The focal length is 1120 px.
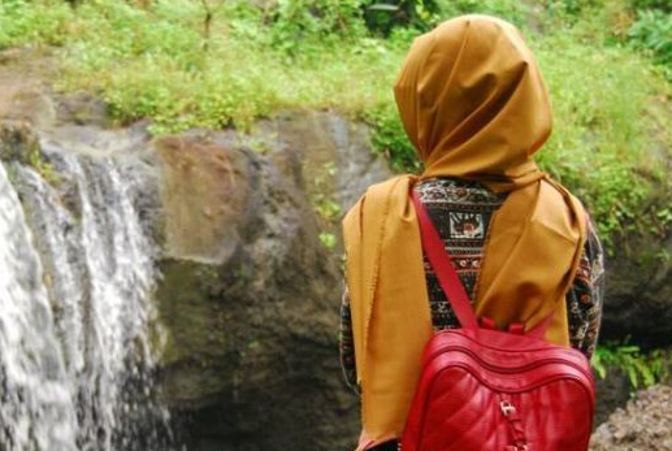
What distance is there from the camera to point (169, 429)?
8529 mm

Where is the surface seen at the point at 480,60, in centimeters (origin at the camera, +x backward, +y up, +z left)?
(-239, 34, -29)

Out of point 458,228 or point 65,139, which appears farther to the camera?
point 65,139

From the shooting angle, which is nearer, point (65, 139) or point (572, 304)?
point (572, 304)

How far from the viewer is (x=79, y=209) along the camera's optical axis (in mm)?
7902

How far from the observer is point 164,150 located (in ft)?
27.9

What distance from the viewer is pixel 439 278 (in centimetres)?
238

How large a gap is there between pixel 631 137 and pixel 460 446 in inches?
353

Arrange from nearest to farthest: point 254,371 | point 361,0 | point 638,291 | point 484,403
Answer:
point 484,403
point 254,371
point 638,291
point 361,0

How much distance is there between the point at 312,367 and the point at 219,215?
1475mm

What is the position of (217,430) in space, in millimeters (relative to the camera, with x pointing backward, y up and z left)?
(-8824, -1634, 939)

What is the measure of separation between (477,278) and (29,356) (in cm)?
544

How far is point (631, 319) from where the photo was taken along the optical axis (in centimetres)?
1034

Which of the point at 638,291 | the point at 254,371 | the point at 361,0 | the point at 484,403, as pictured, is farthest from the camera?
the point at 361,0

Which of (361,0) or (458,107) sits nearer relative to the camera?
(458,107)

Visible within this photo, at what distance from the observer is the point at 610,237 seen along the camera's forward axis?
1005cm

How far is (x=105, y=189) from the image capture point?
26.5 feet

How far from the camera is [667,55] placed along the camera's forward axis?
1368 cm

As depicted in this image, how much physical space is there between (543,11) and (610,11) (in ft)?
2.67

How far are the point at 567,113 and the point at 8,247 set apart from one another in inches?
228

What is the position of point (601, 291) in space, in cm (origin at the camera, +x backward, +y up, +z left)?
(-266, -16, -61)

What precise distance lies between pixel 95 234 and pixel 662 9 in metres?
9.49

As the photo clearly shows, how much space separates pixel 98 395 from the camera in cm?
785
